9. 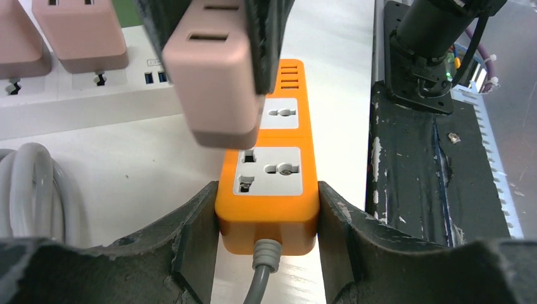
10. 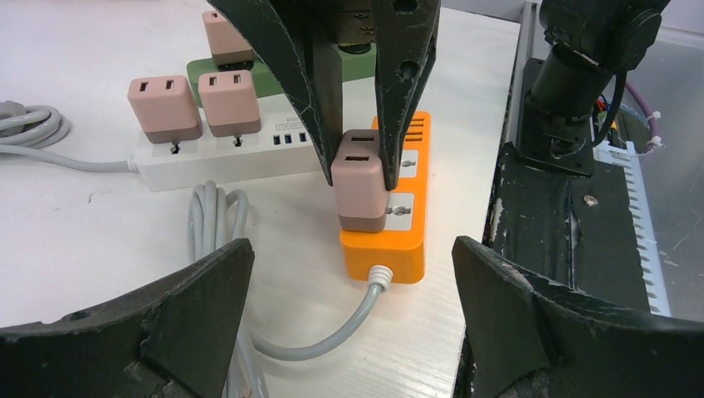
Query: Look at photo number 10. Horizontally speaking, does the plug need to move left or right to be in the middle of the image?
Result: right
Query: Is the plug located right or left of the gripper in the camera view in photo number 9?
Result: left
